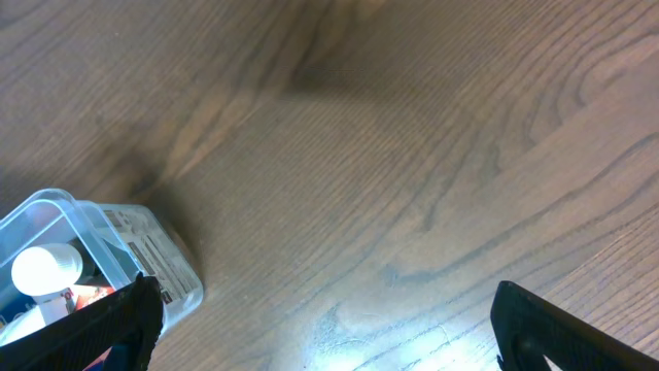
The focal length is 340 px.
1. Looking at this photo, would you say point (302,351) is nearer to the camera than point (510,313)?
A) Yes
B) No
B) No
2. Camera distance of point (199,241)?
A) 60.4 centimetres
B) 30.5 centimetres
B) 30.5 centimetres
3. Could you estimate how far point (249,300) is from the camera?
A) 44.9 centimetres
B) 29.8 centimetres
B) 29.8 centimetres
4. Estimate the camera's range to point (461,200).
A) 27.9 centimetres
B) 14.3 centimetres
A) 27.9 centimetres
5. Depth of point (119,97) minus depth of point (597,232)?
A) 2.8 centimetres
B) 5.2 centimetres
B) 5.2 centimetres
